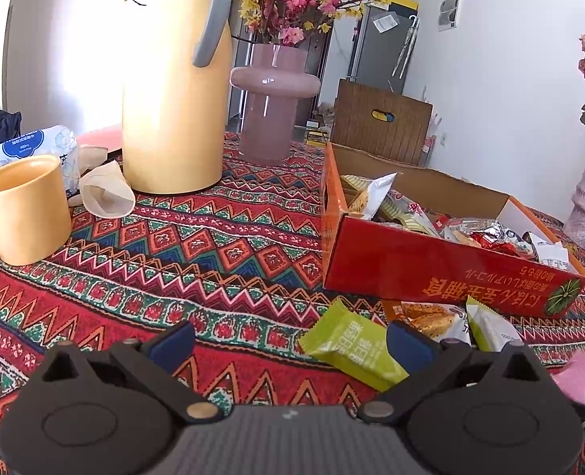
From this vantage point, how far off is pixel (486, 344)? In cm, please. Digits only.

19.0

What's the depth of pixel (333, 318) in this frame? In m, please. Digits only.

0.192

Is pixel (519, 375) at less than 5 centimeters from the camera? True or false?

false

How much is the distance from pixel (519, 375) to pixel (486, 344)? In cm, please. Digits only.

15.4

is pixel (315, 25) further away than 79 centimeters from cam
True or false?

false

